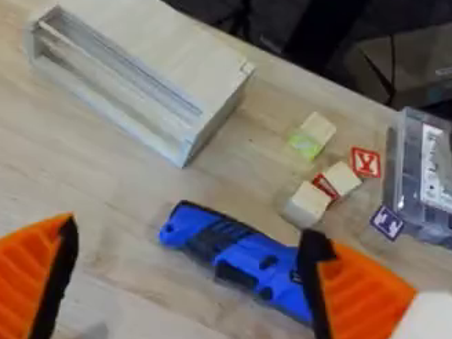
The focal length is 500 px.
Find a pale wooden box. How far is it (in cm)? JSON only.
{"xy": [135, 58], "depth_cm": 44.9}
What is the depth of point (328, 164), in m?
0.509
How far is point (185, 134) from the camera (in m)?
0.443
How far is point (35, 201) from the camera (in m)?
0.425
